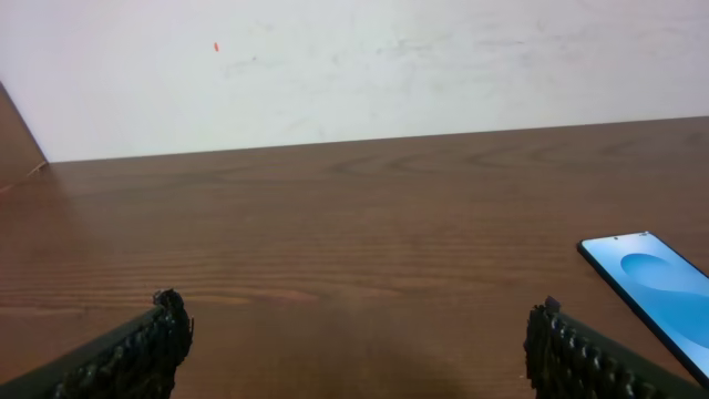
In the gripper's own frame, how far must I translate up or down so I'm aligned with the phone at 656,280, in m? 0.123 m down
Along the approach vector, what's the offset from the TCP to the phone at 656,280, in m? Approximately 0.171 m
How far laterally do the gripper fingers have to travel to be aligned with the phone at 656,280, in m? 0.255 m right
